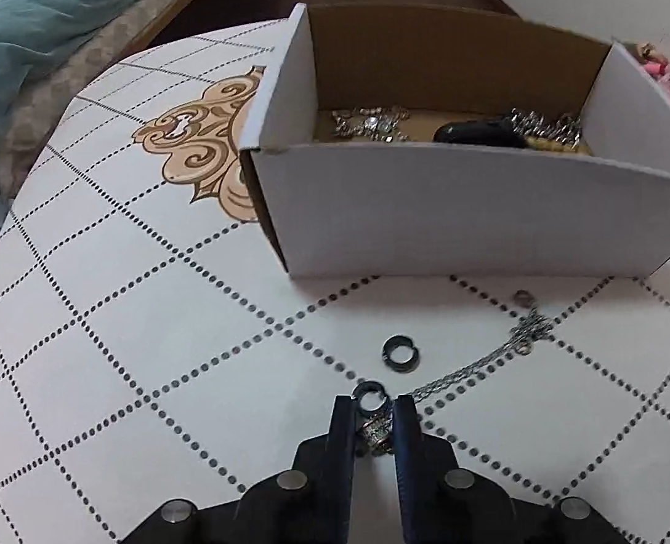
1. Find the distance between the surface at (334, 293) and the camera. Round it. Tell me briefly.
15 cm, roughly.
2. How much is the distance from the surface at (413, 344) to the surface at (334, 293)? Round it. Tell me briefly.
Around 4 cm, point to point.
3. By how much does the camera's distance to the surface at (170, 165) exceed its distance to the surface at (462, 512)? Round it. Tell me briefly.
Just about 14 cm.
4. What's the straight distance from the surface at (362, 248) over to the surface at (170, 165)? Round it. Tell me briefly.
~14 cm
5. Give me the direct distance from the surface at (190, 166) to the surface at (557, 381). Round it. Tell me briefly.
approx 21 cm
6. Say which is nearer to the lens: the surface at (362, 248) or the surface at (190, 166). Answer in a sentence.
The surface at (362, 248) sits closer.
7. Compute the depth of the surface at (557, 381) in camera coordinates. Round it. Tell me briefly.
Roughly 12 cm from the viewpoint.
8. What is the distance between the camera and the surface at (413, 344)? Round it. Tell me briefly.
13 cm.
